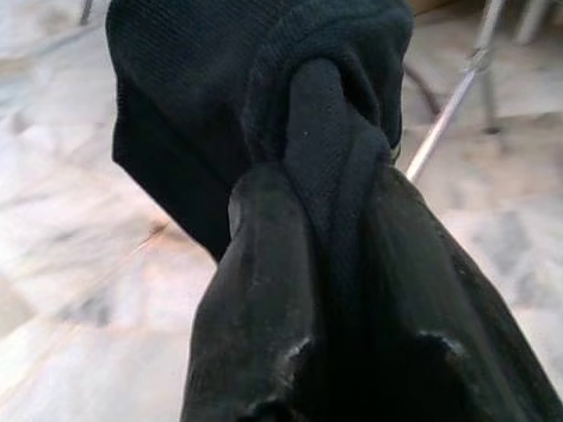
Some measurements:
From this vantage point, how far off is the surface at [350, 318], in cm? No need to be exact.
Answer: It's roughly 6 cm from the lens.
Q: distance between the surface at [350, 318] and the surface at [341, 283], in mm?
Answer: The distance is about 5 mm.
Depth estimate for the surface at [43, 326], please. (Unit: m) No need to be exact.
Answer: Around 0.84 m.
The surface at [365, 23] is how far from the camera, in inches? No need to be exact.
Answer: It's 4 in away.
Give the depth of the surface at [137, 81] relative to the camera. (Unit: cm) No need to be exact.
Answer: About 11 cm.
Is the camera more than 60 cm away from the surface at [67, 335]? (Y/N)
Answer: Y.
